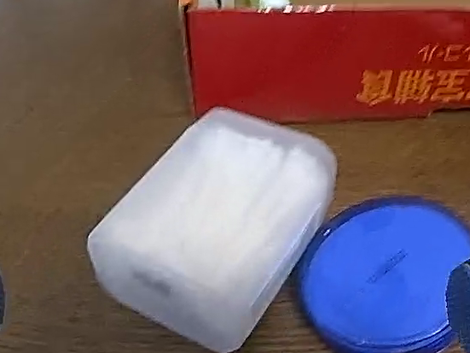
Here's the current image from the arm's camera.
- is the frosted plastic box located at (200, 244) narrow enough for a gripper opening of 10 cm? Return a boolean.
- True
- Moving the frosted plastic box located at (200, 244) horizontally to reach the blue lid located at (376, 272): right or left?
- Right
